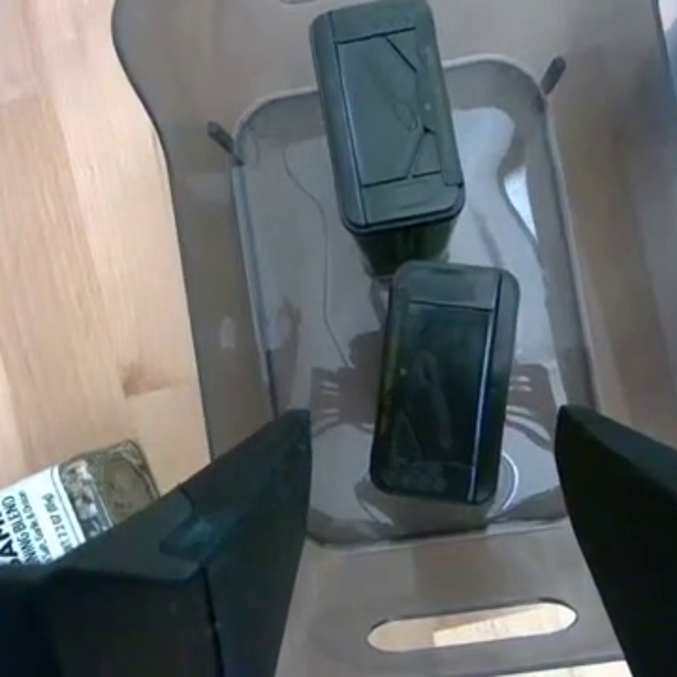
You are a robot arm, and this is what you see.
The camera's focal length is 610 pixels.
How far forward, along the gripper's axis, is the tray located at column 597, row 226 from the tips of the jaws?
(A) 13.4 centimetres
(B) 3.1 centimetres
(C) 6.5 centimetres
A
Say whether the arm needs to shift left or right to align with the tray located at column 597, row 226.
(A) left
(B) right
B
